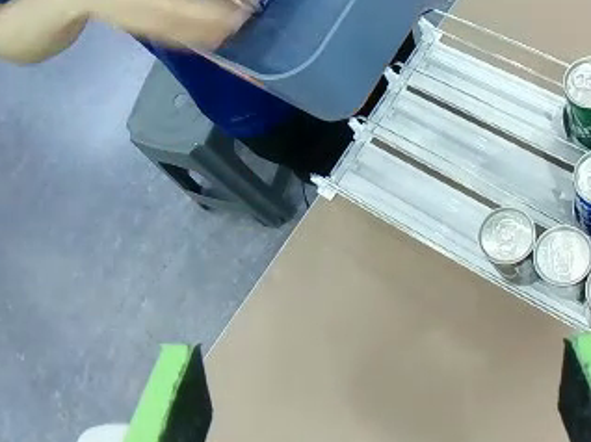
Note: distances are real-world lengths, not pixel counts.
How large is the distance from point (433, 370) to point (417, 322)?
0.180 feet

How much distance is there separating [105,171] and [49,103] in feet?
1.512

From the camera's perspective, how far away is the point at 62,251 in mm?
2116

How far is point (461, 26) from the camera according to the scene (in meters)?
0.766

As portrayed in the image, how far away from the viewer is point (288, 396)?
73.0cm

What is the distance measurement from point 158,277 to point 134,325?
16.0 cm

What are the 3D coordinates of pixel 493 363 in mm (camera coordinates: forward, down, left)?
(648, 147, -196)

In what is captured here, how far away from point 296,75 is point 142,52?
193.2 cm

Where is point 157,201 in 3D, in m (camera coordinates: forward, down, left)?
(2.020, -0.054, 0.423)

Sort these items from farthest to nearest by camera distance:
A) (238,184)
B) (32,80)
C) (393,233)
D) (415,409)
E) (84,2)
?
(32,80), (238,184), (393,233), (415,409), (84,2)

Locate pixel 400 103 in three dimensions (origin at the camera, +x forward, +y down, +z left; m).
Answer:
(0.766, -0.137, -0.122)

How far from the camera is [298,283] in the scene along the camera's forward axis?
0.764 meters

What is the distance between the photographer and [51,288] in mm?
2089

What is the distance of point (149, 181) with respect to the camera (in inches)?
80.87

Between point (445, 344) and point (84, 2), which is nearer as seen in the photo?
point (84, 2)

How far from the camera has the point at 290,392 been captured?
73.0 cm

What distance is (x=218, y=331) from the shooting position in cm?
180.8

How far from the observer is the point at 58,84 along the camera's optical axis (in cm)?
237.8

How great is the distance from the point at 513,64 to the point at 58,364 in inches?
68.05

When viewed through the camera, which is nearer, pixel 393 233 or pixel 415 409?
pixel 415 409

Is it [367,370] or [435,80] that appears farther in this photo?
[435,80]

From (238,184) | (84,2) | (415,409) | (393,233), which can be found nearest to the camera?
(84,2)

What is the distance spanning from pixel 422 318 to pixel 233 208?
4.116ft
